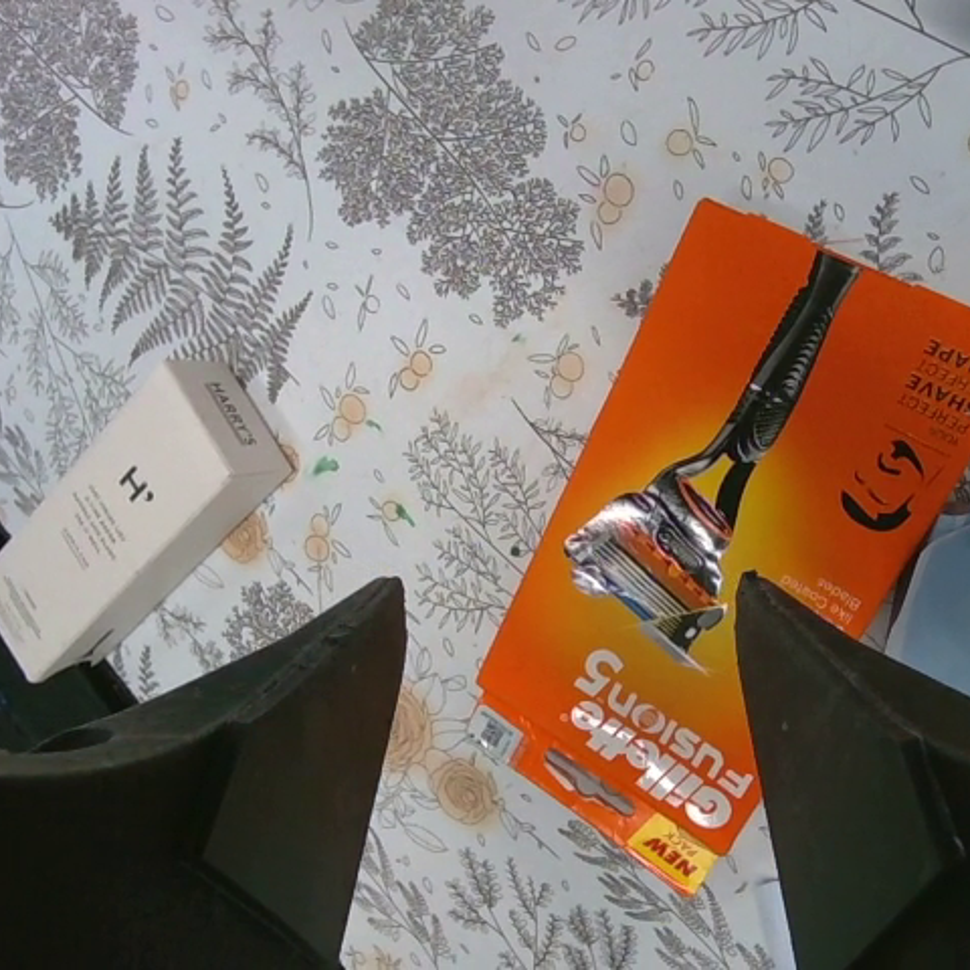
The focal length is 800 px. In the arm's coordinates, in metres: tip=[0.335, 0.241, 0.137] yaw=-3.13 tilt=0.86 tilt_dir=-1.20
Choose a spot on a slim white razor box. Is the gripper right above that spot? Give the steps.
Slim white razor box: pixel (186, 459)
Going straight down, the gripper lands at: (699, 532)
Error right in the picture: about -0.198 m
Error up in the picture: about 0.020 m
Picture right, in the arm's axes = (cos(yaw), sin(yaw)) = (cos(-3.13), sin(-3.13)) = (-1.000, -0.012)
Picture up, in the arm's axes = (-sin(yaw), cos(yaw)) = (0.012, -1.000)
Move = error right * picture right + error up * picture up = -0.198 * (-1.000, -0.012) + 0.020 * (0.012, -1.000) = (0.198, -0.018) m
Target = tip + move = (0.335, 0.241) + (0.198, -0.018) = (0.533, 0.223) m
Length of the move = sqrt(0.198^2 + (-0.018)^2) = 0.199 m
Lined up (within 0.02 m)? 0.199 >= 0.02, so no
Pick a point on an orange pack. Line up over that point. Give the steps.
Orange pack: pixel (799, 455)
Going straight down, the gripper lands at: (699, 532)
Error right in the picture: about 0.028 m
Error up in the picture: about 0.024 m
Picture right, in the arm's axes = (cos(yaw), sin(yaw)) = (cos(-3.13), sin(-3.13)) = (-1.000, -0.012)
Picture up, in the arm's axes = (-sin(yaw), cos(yaw)) = (0.012, -1.000)
Move = error right * picture right + error up * picture up = 0.028 * (-1.000, -0.012) + 0.024 * (0.012, -1.000) = (-0.028, -0.024) m
Target = tip + move = (0.335, 0.241) + (-0.028, -0.024) = (0.307, 0.217) m
Length of the move = sqrt((-0.028)^2 + (-0.024)^2) = 0.037 m
Lined up already (within 0.02 m)? 0.037 >= 0.02, so no
